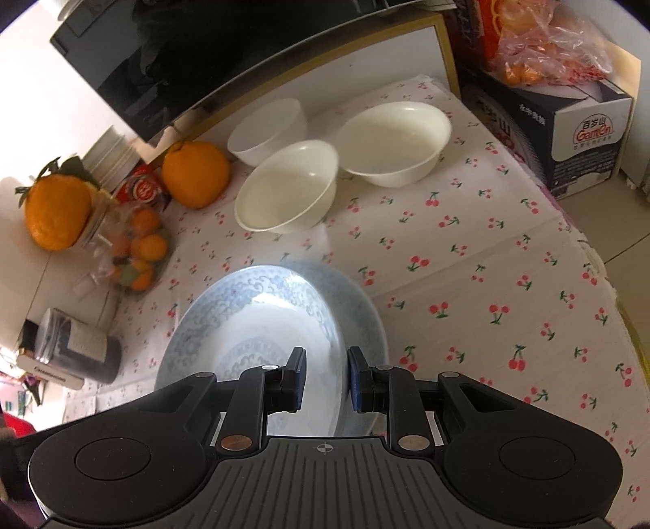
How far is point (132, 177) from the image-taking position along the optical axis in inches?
13.87

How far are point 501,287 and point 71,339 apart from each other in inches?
17.45

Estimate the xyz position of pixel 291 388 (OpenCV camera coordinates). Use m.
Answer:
(-0.011, 0.033, 0.089)

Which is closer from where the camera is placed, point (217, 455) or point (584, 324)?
point (217, 455)

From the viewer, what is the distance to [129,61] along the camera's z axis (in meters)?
0.234

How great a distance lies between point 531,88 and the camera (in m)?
0.353

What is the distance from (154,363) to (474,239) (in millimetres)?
341

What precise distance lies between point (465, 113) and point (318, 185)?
0.610 feet

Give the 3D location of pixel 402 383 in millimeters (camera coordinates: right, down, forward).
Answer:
(22, 30, 83)

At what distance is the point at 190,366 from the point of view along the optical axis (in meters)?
0.199

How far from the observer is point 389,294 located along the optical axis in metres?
0.223

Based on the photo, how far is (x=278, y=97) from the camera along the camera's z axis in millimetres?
370

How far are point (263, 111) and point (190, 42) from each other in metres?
0.152

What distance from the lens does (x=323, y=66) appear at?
1.123ft

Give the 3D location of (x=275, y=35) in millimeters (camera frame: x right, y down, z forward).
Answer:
(-60, -286, 266)

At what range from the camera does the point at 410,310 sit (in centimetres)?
21.1

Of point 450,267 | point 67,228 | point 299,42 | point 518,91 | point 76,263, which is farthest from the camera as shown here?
point 518,91

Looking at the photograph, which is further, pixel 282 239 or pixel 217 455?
pixel 282 239

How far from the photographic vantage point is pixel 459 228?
223mm

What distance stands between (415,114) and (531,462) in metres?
0.296

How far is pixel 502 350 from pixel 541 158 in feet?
1.492

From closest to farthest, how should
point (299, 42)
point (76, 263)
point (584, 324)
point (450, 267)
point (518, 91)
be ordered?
point (584, 324)
point (450, 267)
point (299, 42)
point (76, 263)
point (518, 91)

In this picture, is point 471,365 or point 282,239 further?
point 282,239
